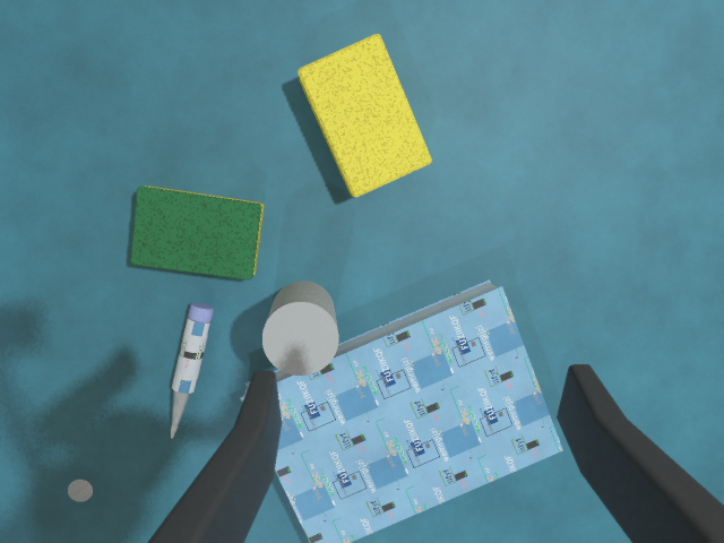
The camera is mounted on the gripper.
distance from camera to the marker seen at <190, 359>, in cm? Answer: Its depth is about 42.4 cm.
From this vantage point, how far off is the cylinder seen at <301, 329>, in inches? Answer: I'd estimate 14.3 in.
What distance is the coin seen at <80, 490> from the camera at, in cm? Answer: Depth: 45.0 cm.
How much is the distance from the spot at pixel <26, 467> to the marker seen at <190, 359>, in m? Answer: Around 0.171 m.
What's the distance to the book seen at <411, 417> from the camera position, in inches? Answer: The book seen at <411, 417> sits about 17.0 in away.
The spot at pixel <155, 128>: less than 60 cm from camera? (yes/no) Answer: Yes.
